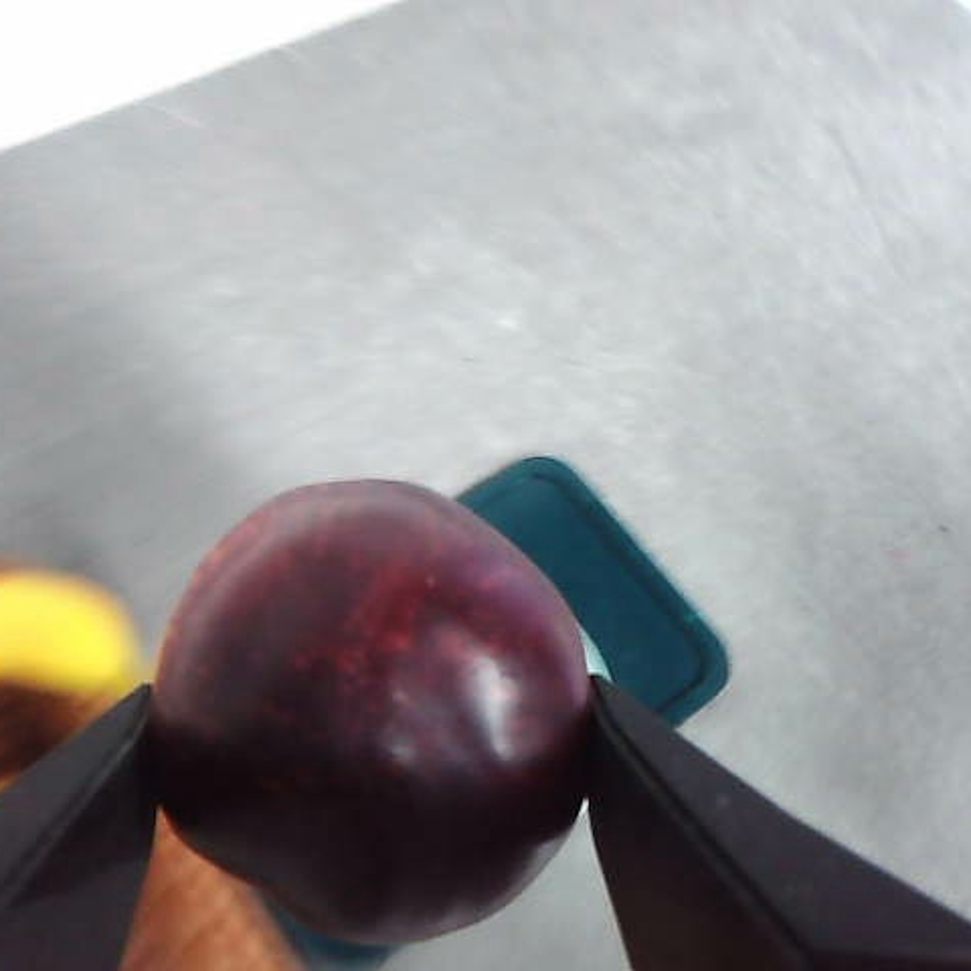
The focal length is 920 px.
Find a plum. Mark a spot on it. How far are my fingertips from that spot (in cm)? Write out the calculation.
Where the fingertips would meet: pixel (382, 707), depth ≈ 12.3 cm
Plum: pixel (371, 713), depth ≈ 9.8 cm
Forward = object depth - fingertip depth = 9.8 - 12.3 = -2.5 cm
Right of the fingertips ≈ -0.1 cm
Down from the fingertips ≈ -0.6 cm
Straight-line distance = √(forward² + right² + down²) = √((-2.5)² + (-0.1)² + (-0.6)²) = 2.6 cm
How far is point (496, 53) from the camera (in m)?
0.693
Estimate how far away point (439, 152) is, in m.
0.641
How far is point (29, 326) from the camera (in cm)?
54.2
